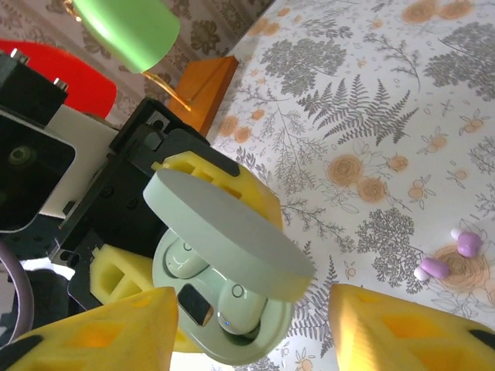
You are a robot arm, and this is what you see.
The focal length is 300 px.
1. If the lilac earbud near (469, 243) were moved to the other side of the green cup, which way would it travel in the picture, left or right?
left
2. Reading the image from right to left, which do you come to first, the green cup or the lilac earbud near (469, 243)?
the lilac earbud
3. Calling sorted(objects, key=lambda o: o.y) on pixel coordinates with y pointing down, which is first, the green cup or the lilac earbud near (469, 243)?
the green cup
